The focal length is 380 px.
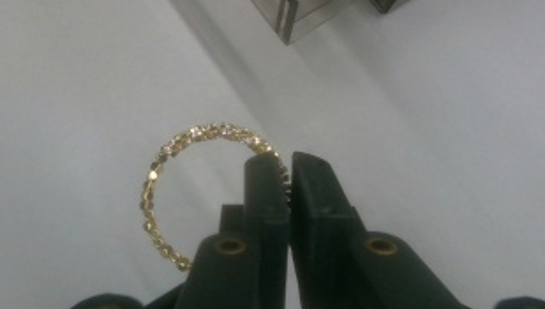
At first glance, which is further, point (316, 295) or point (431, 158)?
point (431, 158)

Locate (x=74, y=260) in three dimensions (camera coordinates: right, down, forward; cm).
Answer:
(-8.3, 4.5, 15.6)

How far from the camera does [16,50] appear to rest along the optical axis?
17.2 cm

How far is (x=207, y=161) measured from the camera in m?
0.17

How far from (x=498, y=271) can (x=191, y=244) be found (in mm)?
143

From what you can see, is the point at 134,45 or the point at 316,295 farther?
the point at 134,45

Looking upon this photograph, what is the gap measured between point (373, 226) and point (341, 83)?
2.81 inches

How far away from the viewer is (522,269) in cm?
18.7

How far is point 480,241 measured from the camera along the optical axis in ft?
0.61

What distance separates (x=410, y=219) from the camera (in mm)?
184

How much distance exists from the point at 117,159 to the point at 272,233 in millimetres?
117

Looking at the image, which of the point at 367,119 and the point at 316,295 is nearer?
the point at 316,295

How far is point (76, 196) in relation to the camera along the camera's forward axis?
0.529 feet

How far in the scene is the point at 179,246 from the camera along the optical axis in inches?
6.44

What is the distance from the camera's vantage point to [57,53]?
0.574 ft

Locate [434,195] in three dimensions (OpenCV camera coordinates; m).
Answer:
(0.077, 0.020, 0.188)

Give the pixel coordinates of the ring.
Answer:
[164, 179]

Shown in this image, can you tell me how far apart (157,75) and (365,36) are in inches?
4.27
